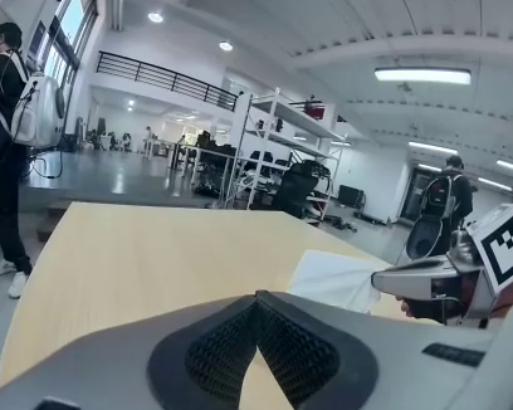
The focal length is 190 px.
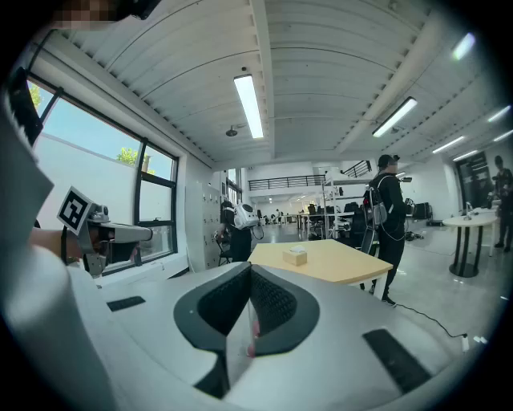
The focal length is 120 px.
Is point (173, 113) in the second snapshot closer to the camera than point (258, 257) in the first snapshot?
No.
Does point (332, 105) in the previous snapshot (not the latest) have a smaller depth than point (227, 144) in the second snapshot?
No.
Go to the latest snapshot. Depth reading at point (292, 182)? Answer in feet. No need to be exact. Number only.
17
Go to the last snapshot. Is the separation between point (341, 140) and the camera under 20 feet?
Yes.
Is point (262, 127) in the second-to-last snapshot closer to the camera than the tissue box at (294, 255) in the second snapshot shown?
No.
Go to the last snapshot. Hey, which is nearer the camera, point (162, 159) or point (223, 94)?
point (223, 94)
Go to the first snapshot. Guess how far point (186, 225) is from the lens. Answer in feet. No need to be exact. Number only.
2
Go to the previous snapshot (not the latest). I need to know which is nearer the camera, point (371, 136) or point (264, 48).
point (264, 48)
